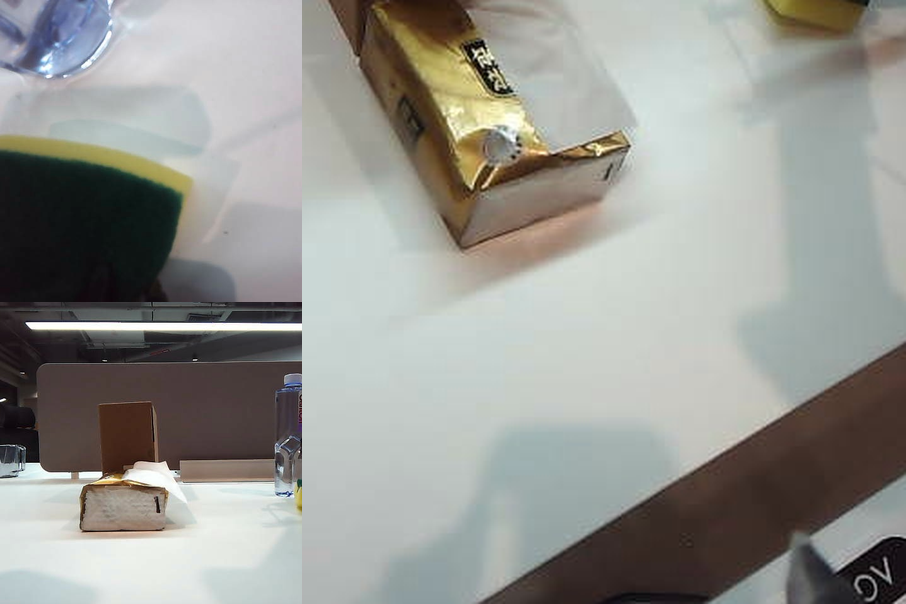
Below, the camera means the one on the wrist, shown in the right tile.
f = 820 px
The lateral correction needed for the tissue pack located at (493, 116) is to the left.
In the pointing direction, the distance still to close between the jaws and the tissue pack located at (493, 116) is 347 millimetres.
